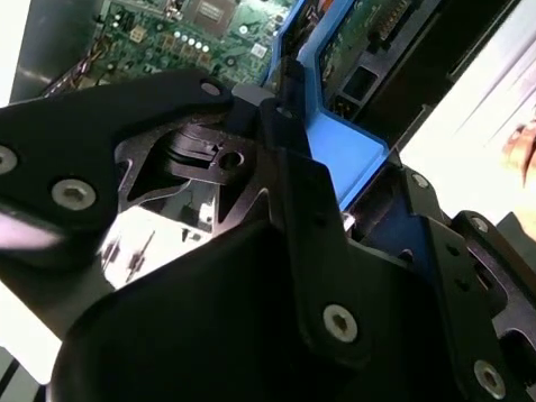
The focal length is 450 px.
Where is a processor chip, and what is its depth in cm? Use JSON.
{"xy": [210, 9], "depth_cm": 41.5}
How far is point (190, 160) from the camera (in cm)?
10.7
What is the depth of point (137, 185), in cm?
9.9
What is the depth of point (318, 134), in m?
0.126
